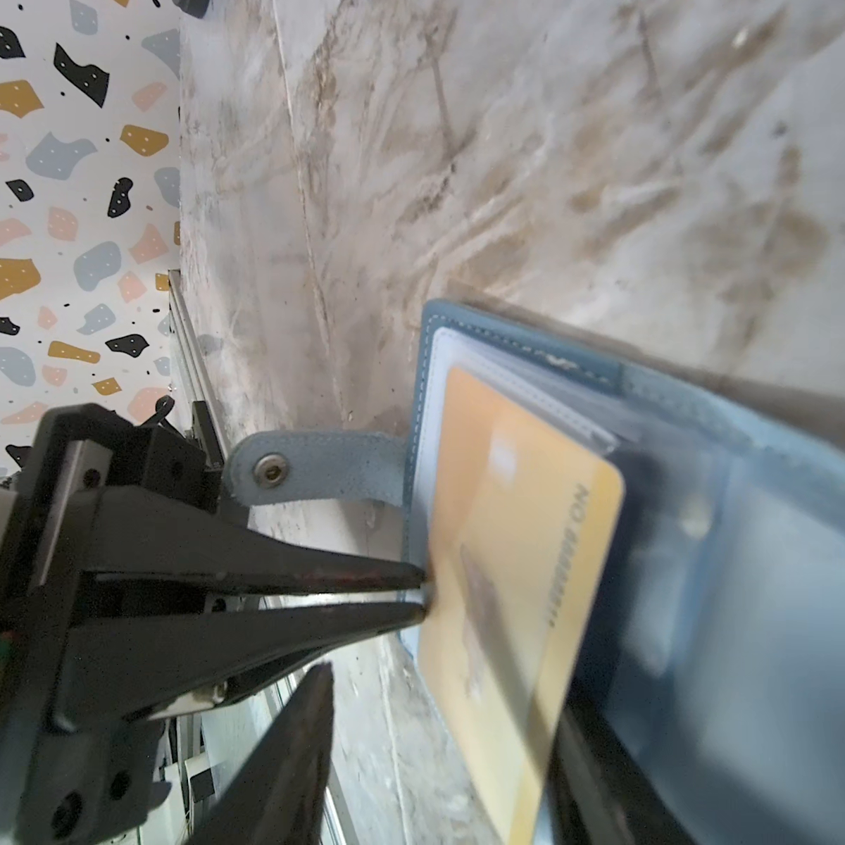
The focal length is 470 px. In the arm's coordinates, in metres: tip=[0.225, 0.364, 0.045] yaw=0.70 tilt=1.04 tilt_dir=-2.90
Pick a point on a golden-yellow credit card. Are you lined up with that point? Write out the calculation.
Golden-yellow credit card: at (529, 494)
Where the gripper would land if lowered straight down: (483, 664)
Offset right in the image ≈ 0.013 m
Offset up in the image ≈ 0.037 m
Image right, in the arm's axes = (cos(yaw), sin(yaw)) = (cos(0.70), sin(0.70)) = (0.765, 0.644)
Image up, in the arm's axes = (-sin(yaw), cos(yaw)) = (-0.644, 0.765)
Move = offset right × image right + offset up × image up = 0.013 × (0.765, 0.644) + 0.037 × (-0.644, 0.765) = (-0.014, 0.037) m
New position = tip + move = (0.225, 0.364) + (-0.014, 0.037) = (0.211, 0.401) m
Distance to move = √((-0.014)² + 0.037²) = 0.040 m
Lined up (within 0.02 m)? 0.040 ≥ 0.02, so no
